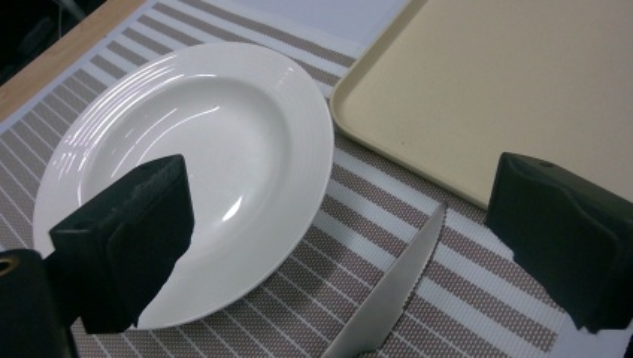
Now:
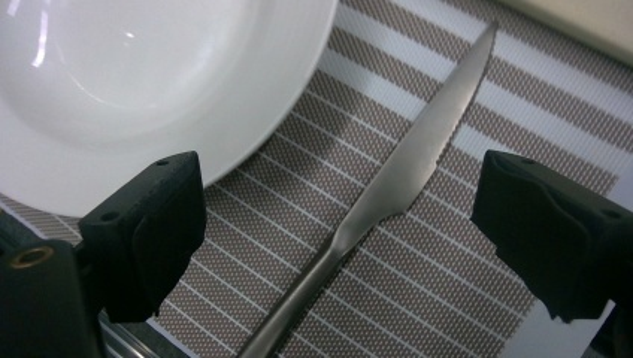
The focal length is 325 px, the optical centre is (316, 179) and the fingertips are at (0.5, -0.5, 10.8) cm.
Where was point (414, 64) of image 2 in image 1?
[386, 228]
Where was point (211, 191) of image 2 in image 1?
[219, 316]
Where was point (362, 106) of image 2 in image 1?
[346, 257]
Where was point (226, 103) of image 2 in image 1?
[242, 246]
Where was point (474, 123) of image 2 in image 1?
[433, 276]
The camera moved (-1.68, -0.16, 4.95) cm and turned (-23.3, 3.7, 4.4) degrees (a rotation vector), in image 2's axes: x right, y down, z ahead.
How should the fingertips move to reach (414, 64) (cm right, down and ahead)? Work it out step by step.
In image 1: (386, 228)
Lens distortion: small
With the camera's turn undone = (386, 228) rotated by (23.3, -3.7, -4.4) degrees = (364, 89)
Parallax in x = 364 - 414 = -50 px
Pixels from centre = 364 - 316 = 48 px
Depth = (focal length * move right - pixels from centre * move ahead) / parallax = (325 * (-1.68) - 48 * 4.95) / (-50) = (-546 - 237.6) / (-50) = -783.6 / (-50) = 15.7 cm
Right of the camera = (x - centre x) * depth / focal length = (414 - 316) * 15.7 / 325 = 4.7 cm
Down from the camera = (y - centre y) * depth / focal length = (64 - 179) * 15.7 / 325 = -5.6 cm
From the fingertips = (right, down, depth) - fingertips = (4.7, -5.6, 15.7) - (0.5, -0.5, 10.8) = (4.2, -5.1, 4.9) cm
Between the fingers? no
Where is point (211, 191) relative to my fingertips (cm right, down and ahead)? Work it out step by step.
In image 1: (219, 316)
Lens distortion: small
With the camera's turn undone = (219, 316) rotated by (23.3, -3.7, -4.4) degrees = (210, 185)
Parallax in y = 185 - 191 = -6 px, too small to triangulate
Estimated depth ≈ 16.9 cm
Right of the camera = (x - centre x) * depth / focal length = (211 - 316) * 16.9 / 325 = -5.5 cm
Down from the camera = (y - centre y) * depth / focal length = (191 - 179) * 16.9 / 325 = 0.6 cm
From the fingertips = (right, down, depth) - fingertips = (-5.5, 0.6, 16.9) - (0.5, -0.5, 10.8) = (-6.0, 1.1, 6.1) cm
Between the fingers? no
